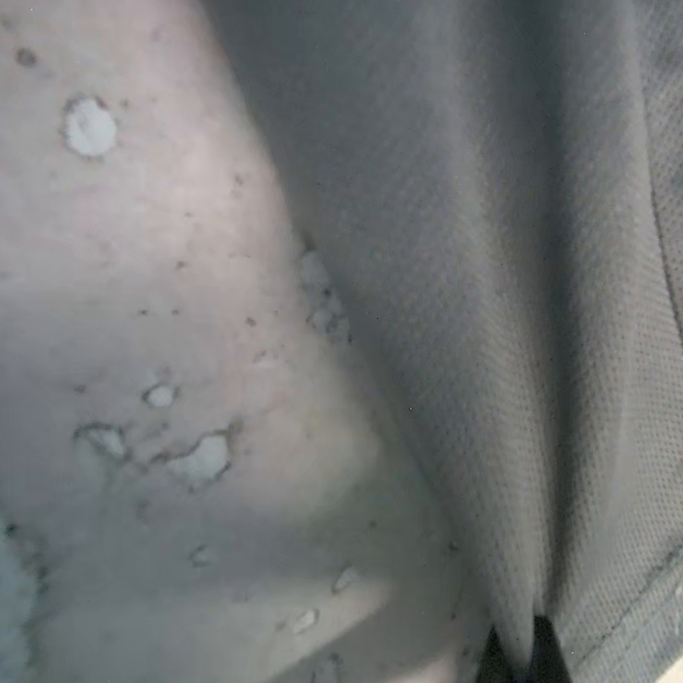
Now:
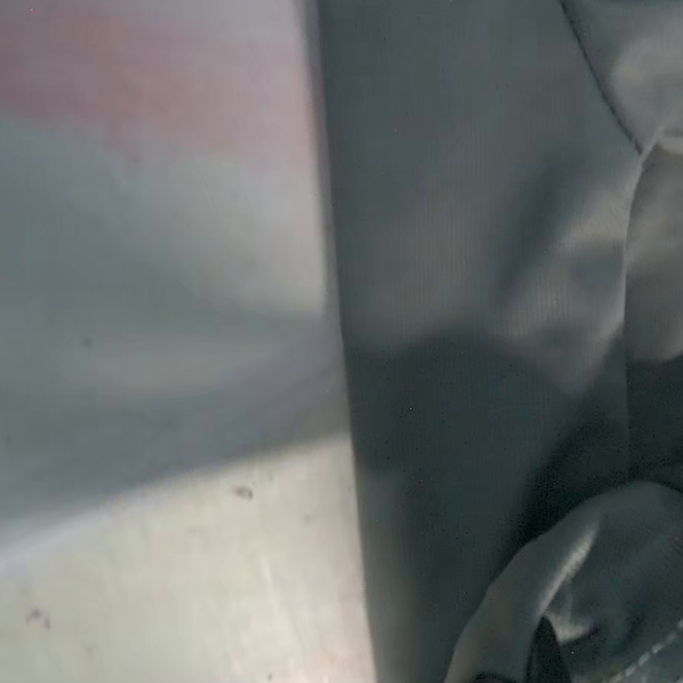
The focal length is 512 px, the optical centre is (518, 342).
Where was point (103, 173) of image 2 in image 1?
out of view
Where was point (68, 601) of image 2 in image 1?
out of view
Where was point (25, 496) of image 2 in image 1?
out of view
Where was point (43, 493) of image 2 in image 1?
out of view
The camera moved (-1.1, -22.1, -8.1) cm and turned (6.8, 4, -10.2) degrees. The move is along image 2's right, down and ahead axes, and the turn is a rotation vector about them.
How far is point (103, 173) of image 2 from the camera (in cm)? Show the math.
Same point in image 1: out of view, so can't triangulate
Depth by eye: about 10.0 cm
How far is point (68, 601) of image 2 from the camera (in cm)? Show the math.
Same point in image 1: out of view, so can't triangulate
Depth by eye: about 10.7 cm
